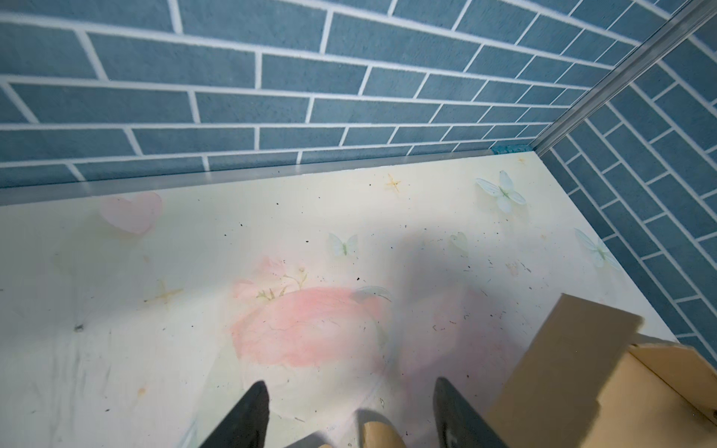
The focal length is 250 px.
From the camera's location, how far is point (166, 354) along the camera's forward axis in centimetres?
22.1

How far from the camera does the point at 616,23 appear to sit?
1.297 feet

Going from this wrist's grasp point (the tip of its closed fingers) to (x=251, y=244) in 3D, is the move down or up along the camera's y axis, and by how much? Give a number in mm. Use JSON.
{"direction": "up", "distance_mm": 51}

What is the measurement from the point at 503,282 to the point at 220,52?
1.477 feet

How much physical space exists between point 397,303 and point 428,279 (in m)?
0.064

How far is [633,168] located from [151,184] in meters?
0.872

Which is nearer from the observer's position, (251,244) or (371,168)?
(251,244)

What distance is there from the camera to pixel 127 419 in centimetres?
19.6

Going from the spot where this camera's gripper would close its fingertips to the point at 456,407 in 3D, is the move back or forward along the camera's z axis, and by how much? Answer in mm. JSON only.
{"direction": "back", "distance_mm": 18}

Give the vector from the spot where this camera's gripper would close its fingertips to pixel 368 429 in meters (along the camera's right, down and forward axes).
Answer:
(0.021, 0.115, 0.148)

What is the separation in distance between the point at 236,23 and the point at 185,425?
316 millimetres

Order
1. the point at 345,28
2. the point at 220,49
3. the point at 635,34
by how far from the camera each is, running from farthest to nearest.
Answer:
1. the point at 635,34
2. the point at 345,28
3. the point at 220,49

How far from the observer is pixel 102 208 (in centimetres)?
25.4

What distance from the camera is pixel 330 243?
1.057 ft

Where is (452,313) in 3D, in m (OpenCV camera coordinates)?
(0.139, 0.086, 0.337)

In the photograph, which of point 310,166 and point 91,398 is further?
point 310,166

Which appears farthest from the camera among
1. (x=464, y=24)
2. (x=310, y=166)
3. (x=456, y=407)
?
(x=310, y=166)

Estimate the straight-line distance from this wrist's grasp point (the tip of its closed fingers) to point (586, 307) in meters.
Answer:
0.166

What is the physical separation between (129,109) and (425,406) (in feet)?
1.337

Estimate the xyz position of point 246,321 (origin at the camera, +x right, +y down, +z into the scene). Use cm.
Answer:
(-10.3, 7.2, 25.3)

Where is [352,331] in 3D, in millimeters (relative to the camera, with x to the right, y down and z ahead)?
(4, 91, 283)

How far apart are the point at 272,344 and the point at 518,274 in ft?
1.284

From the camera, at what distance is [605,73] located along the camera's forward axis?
0.513 m

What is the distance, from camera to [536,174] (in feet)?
1.892

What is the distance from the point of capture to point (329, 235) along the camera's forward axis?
12.87 inches

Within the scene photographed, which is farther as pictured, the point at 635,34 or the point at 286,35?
the point at 635,34

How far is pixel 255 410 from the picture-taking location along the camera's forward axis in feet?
0.259
